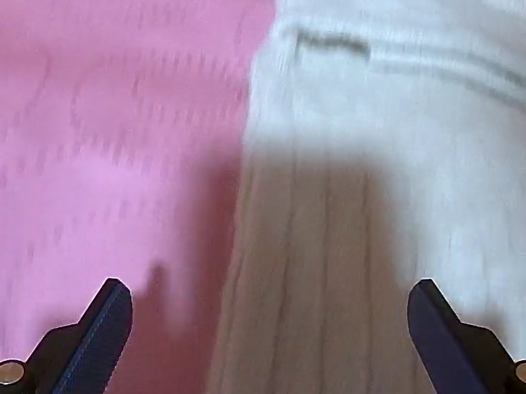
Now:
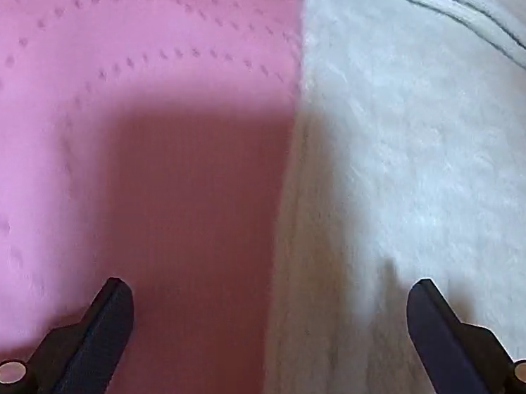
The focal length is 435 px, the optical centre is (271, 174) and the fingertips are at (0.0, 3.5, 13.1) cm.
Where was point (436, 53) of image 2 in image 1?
[414, 129]
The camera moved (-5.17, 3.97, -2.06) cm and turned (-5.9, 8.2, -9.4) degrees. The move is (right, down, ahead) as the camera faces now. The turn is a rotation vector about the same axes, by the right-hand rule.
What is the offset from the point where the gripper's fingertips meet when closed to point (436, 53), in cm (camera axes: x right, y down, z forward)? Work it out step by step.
Match in image 1: (414, 129)
Lens distortion: too large to triangulate
Depth by eye ≈ 24.7 cm
Right of the camera ≈ 10.1 cm
Down from the camera ≈ -7.4 cm
From the fingertips = (right, down, depth) - fingertips = (10.1, -7.4, 24.7) - (0.0, 3.5, 13.1) = (10.1, -10.9, 11.6) cm
Would the fingertips close on that exact spot? no
